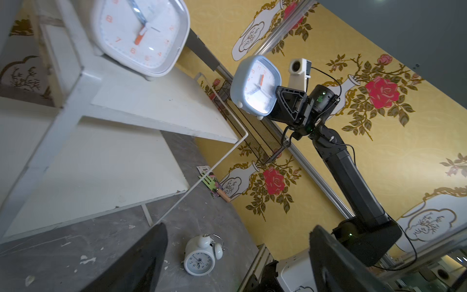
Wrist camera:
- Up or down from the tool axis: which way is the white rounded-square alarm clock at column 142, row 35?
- It's up.
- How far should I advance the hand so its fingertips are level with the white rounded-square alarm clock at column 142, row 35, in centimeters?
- About 14.3 centimeters, forward only.
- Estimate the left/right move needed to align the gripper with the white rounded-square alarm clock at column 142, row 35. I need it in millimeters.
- From here, 100 millimeters left.
